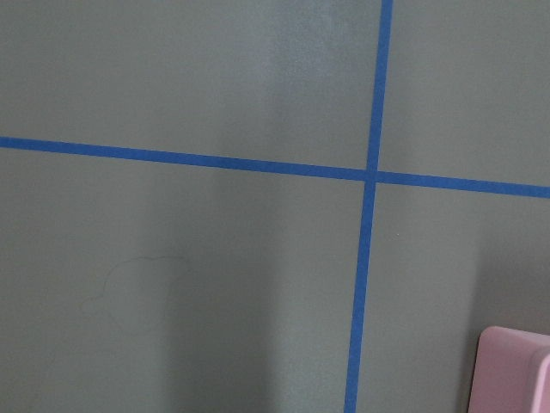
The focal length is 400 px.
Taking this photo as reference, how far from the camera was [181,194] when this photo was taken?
36.1 centimetres

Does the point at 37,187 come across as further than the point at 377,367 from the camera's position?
Yes

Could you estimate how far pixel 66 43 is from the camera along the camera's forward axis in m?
0.376

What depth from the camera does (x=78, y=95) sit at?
372 millimetres

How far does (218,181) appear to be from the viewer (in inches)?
14.17

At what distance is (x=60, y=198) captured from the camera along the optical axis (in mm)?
367

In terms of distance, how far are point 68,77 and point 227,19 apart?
0.159 m

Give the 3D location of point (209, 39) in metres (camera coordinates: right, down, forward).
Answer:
(-0.062, -0.154, 0.368)

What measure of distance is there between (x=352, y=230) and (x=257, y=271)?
0.092m

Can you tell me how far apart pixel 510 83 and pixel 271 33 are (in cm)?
21.8

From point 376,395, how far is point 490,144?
239 millimetres

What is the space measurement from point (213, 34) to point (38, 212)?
23.2 centimetres

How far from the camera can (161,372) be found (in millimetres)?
353

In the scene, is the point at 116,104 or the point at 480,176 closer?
the point at 480,176

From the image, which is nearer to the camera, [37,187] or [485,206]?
[485,206]

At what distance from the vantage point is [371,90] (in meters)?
0.357

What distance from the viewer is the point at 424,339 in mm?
342

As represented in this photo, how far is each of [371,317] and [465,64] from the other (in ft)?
0.780

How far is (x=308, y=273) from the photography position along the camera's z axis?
1.150ft

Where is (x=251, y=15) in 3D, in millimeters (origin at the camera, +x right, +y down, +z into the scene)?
(-23, -175, 367)

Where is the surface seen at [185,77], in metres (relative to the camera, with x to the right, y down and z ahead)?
(-0.084, -0.118, 0.367)
